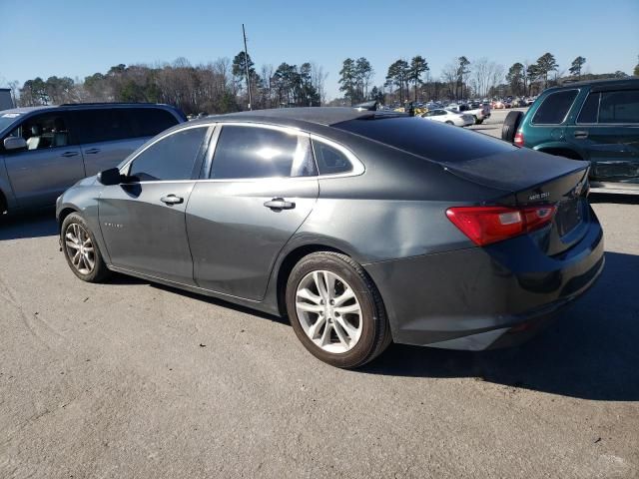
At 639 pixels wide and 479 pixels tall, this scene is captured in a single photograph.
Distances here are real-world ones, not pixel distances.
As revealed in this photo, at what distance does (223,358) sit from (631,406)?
7.90 feet

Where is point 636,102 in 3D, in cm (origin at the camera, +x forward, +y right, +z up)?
(704, 449, 194)

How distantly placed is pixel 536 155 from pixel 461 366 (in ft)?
5.07

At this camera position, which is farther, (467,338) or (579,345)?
(579,345)

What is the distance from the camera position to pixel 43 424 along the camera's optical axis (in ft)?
8.95

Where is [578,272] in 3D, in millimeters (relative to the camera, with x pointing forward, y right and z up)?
(2814, 1468, -189)

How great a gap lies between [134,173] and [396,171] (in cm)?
263

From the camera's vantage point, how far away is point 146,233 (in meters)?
4.20

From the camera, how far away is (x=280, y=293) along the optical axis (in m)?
3.38

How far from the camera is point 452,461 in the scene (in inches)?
89.7

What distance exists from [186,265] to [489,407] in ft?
7.98

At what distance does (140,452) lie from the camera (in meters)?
2.46

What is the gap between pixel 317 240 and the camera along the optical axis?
302cm

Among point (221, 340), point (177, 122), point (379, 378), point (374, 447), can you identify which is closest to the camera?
point (374, 447)

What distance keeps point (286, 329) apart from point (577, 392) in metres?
1.97

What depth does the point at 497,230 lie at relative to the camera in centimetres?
253

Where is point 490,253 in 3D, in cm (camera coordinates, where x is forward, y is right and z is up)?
(251, 87, -7)

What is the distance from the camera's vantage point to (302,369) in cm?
317

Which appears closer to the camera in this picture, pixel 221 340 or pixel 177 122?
pixel 221 340

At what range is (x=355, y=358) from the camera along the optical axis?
3.01 m

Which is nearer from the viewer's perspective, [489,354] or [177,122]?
[489,354]

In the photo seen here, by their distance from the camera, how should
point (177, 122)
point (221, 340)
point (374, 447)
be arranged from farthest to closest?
point (177, 122) > point (221, 340) > point (374, 447)

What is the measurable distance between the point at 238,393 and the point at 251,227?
1.09 meters
